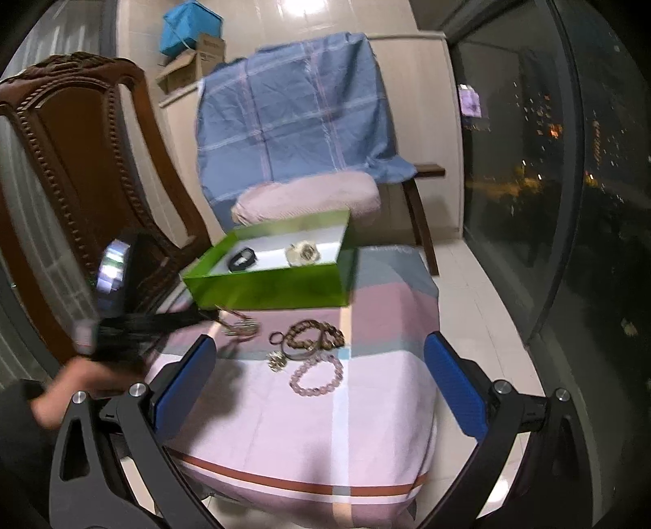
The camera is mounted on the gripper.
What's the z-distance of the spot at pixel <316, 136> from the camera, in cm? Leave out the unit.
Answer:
105.1
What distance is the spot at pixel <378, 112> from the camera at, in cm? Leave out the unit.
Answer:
93.9
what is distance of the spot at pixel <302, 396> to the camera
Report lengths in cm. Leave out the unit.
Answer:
23.8
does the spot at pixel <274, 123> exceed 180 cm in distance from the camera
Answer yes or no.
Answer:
No
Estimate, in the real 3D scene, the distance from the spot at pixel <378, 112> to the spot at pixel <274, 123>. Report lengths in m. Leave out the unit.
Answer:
0.483
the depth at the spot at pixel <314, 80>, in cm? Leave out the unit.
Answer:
91.4
